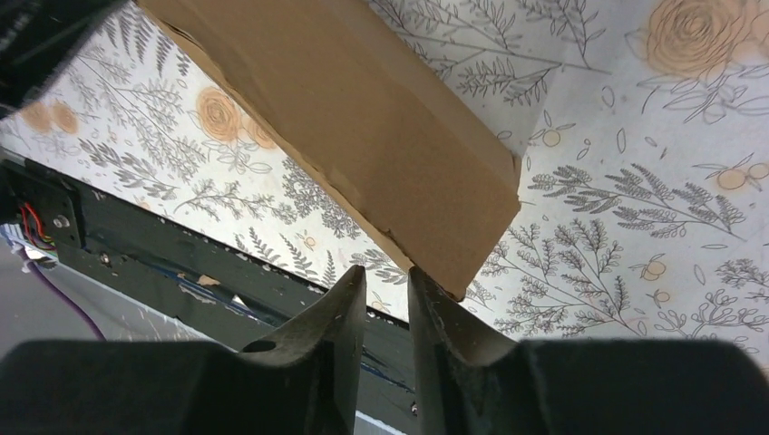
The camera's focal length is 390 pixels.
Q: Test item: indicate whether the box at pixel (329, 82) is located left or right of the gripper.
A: Left
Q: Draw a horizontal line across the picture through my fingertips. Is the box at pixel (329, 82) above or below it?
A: Above
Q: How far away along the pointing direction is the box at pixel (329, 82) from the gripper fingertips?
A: 0.057 meters
